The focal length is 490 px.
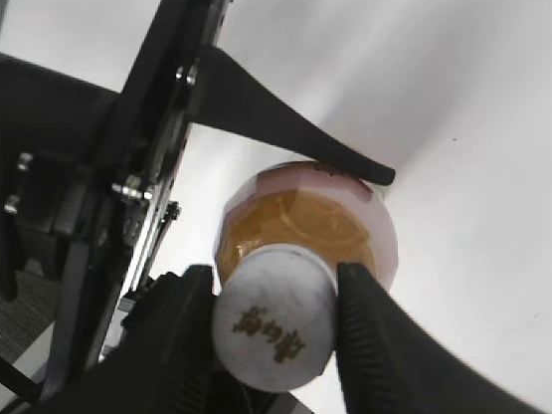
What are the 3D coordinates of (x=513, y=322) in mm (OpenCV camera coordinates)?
(155, 76, 320)

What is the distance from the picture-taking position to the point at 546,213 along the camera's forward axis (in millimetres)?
304

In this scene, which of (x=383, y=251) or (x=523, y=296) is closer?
(x=383, y=251)

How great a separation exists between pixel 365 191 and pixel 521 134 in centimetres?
18.3

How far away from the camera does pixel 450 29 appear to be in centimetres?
29.8

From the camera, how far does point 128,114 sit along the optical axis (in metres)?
0.149

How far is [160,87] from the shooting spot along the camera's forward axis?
0.157m

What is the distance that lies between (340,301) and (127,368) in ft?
0.167

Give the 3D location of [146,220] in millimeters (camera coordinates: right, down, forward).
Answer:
(-46, 5, 175)

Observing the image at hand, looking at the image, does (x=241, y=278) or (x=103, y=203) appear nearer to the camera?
(x=241, y=278)

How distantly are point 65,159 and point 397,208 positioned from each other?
235 millimetres

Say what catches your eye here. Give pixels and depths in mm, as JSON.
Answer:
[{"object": "white cap", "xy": [275, 321], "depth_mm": 111}]

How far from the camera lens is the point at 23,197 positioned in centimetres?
13.4

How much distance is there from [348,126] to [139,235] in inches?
7.31

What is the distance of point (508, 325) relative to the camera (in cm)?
32.2

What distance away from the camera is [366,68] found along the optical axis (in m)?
0.312

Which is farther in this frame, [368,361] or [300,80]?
[300,80]

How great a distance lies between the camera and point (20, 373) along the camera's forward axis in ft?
1.424
